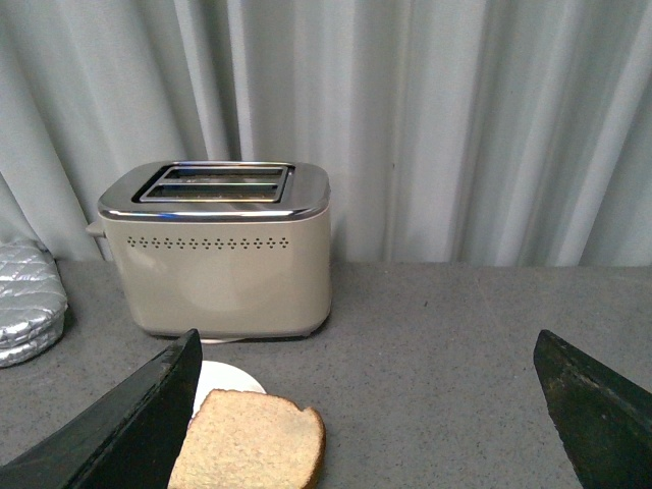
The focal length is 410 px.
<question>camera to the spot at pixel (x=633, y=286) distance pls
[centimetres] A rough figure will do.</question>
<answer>60 cm</answer>
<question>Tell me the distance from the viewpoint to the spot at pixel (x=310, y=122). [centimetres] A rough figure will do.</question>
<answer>61 cm</answer>
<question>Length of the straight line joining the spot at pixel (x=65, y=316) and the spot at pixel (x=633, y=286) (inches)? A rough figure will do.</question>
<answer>32 in</answer>
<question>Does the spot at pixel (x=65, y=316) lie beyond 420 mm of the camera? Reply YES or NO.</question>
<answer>YES</answer>
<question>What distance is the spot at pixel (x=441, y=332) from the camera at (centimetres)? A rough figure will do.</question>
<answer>52 cm</answer>
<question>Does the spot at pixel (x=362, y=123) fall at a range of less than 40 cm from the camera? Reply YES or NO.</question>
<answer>NO</answer>
